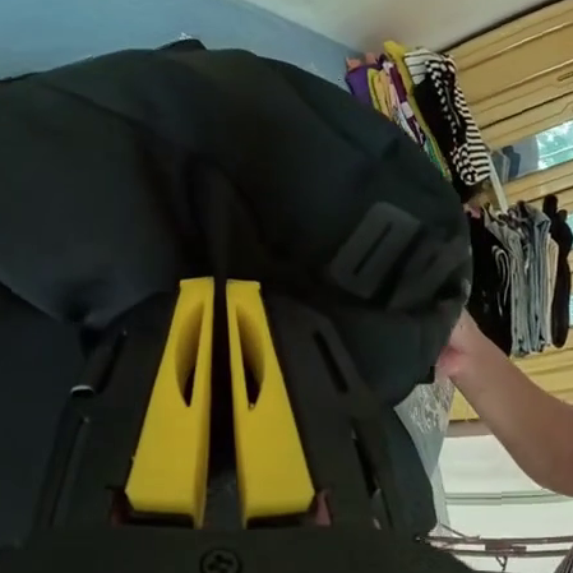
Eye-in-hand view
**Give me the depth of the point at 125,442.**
66 mm

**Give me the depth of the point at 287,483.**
65 mm

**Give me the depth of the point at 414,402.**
671 mm

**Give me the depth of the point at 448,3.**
977 mm

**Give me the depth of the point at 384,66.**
878 mm

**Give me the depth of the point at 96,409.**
70 mm

